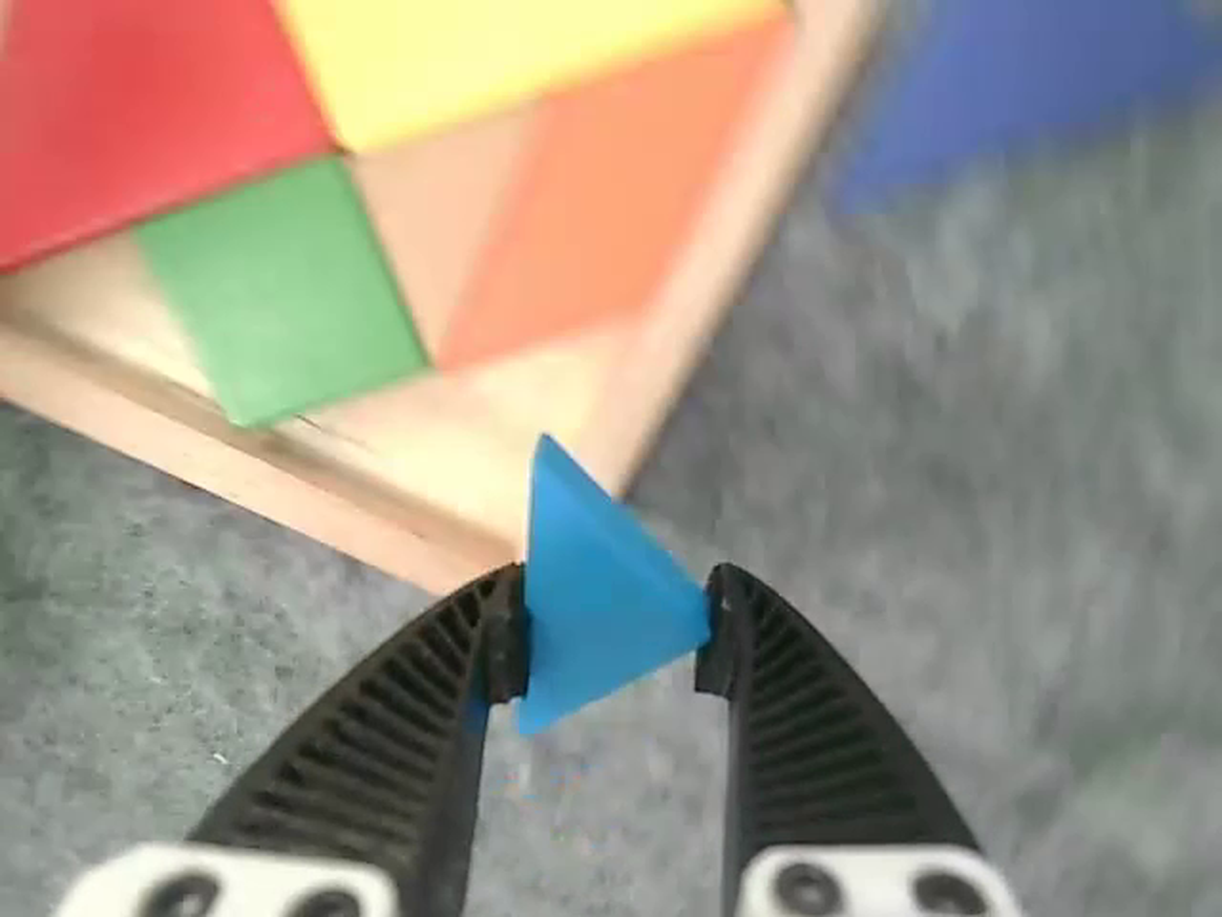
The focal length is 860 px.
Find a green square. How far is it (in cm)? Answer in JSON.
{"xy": [273, 272], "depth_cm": 14.5}
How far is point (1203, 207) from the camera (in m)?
0.147
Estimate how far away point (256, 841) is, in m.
0.078
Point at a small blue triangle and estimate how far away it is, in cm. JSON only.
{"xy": [617, 610], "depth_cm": 11.8}
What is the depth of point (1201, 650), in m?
0.173
